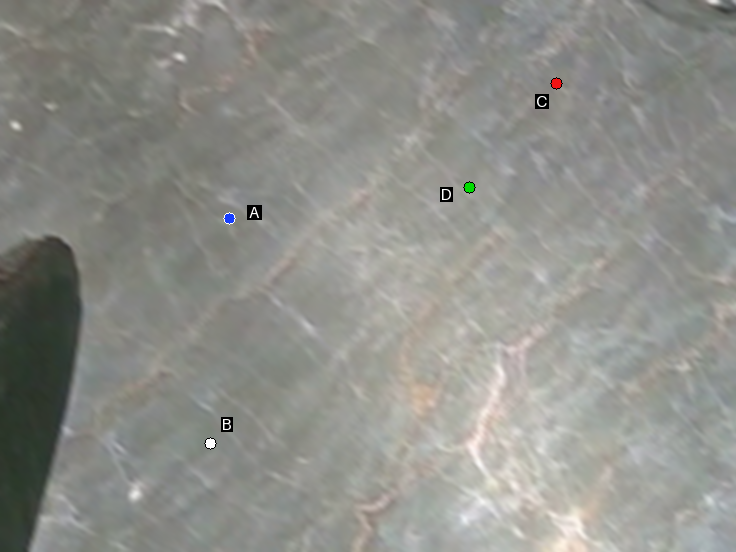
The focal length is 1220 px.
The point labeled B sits 44.0 cm from the camera.
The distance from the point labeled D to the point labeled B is 13.2 cm.
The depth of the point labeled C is 47.0 cm.
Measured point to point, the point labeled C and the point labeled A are 13.7 cm apart.
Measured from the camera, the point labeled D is 46.2 cm away.
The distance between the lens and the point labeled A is 44.0 cm.
